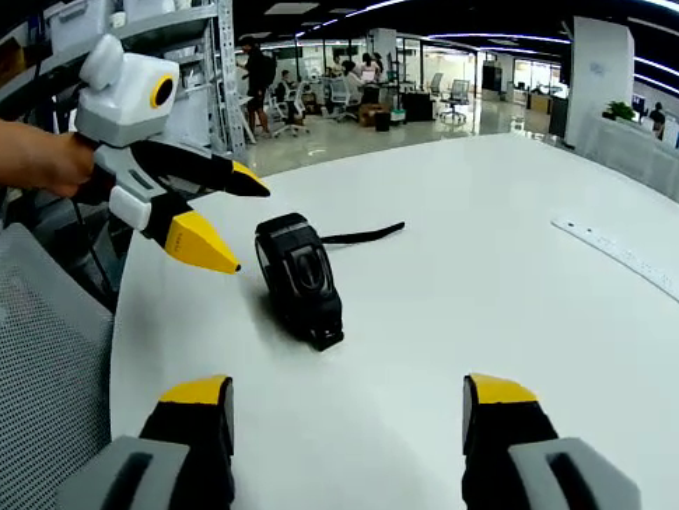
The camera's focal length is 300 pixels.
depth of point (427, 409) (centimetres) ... 17.7
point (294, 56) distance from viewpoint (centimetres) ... 512.2
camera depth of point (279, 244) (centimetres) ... 21.6
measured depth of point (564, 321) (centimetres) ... 21.6
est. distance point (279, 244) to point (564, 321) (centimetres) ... 26.7
